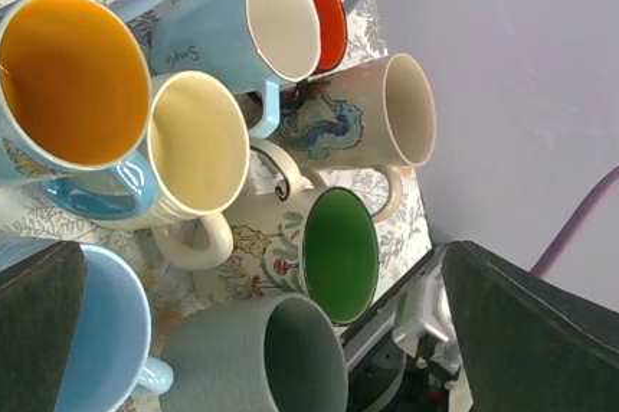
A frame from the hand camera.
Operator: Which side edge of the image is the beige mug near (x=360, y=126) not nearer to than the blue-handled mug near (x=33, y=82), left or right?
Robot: Left.
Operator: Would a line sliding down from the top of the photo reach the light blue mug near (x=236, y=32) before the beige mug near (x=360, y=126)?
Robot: Yes.
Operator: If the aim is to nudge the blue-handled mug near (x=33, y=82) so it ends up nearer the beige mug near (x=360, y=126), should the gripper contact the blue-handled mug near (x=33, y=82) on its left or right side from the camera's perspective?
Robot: Left.
